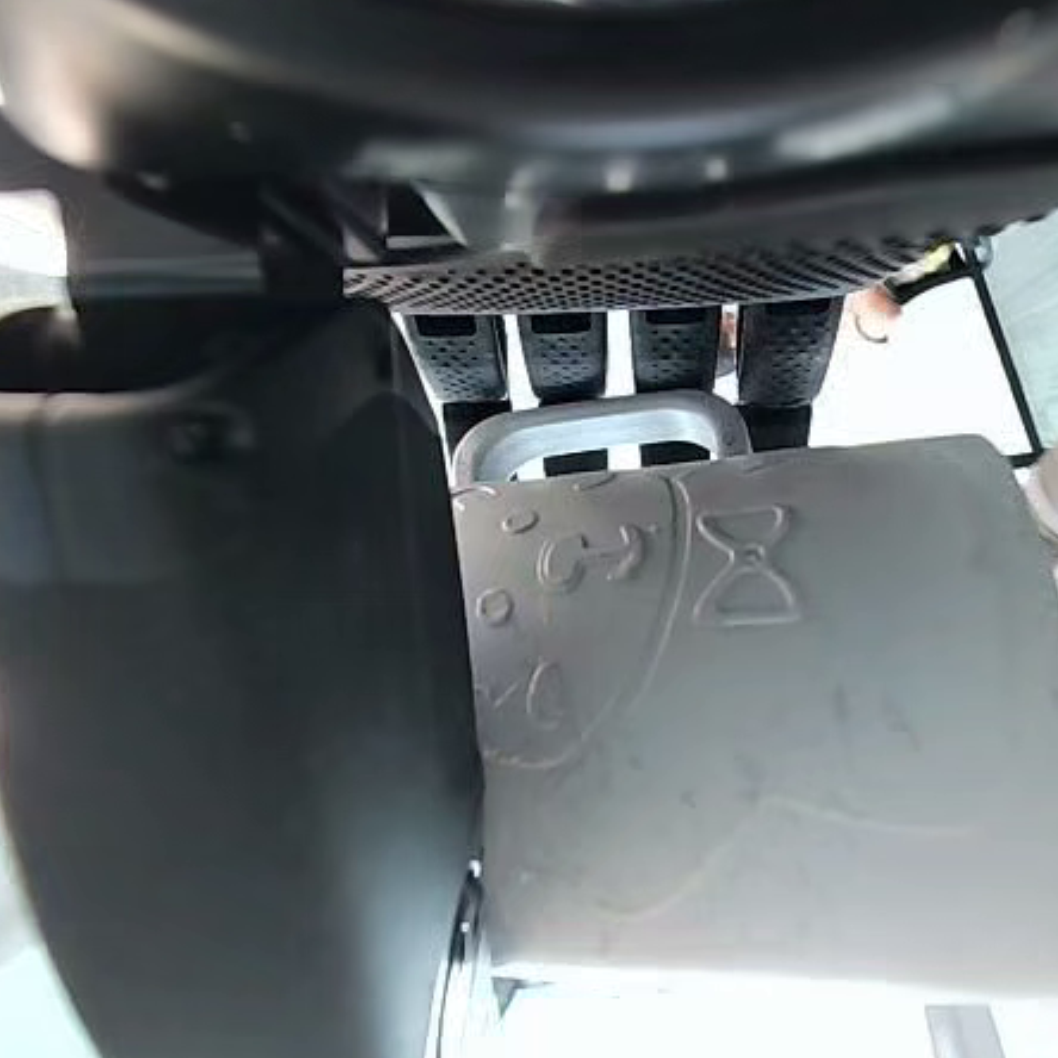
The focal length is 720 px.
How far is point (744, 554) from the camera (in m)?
0.081
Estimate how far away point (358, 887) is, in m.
0.053
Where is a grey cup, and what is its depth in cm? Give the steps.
Position in the image: (773, 718)
Edges: (776, 451), (776, 975)
Span in pixels = 975 - 451 = 524 px
True span ≈ 5.6 cm
Distance from the camera = focal length · true span / span in pixels = 720 · 5.6 / 524 = 7.7 cm
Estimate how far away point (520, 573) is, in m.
0.085
